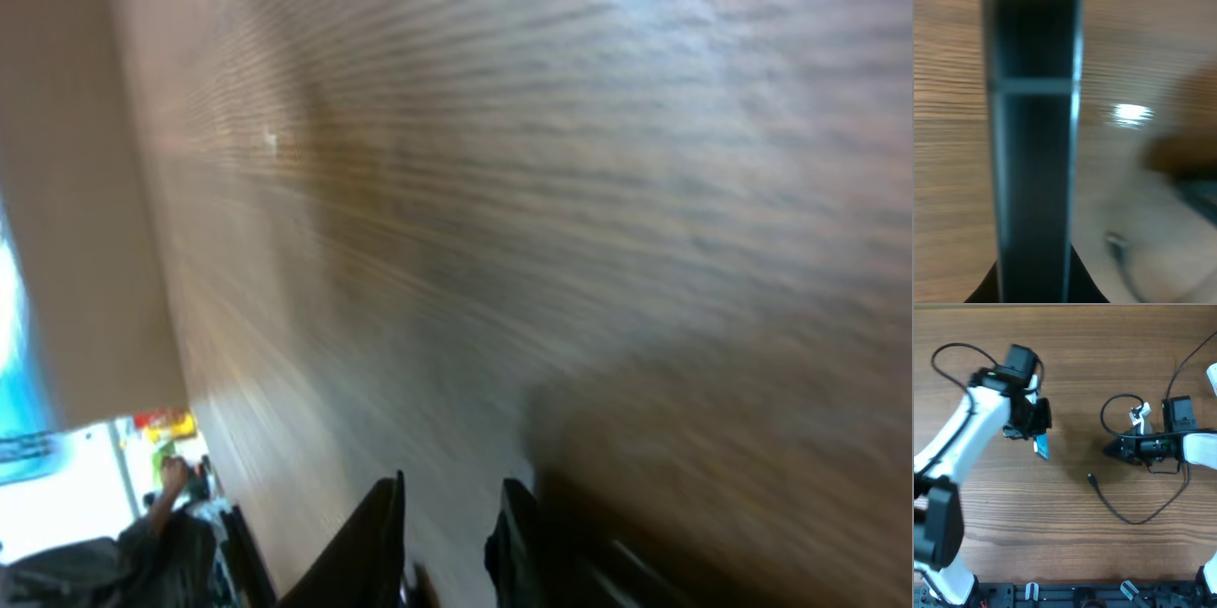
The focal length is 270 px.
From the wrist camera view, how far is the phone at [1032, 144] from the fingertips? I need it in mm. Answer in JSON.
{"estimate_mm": 59}
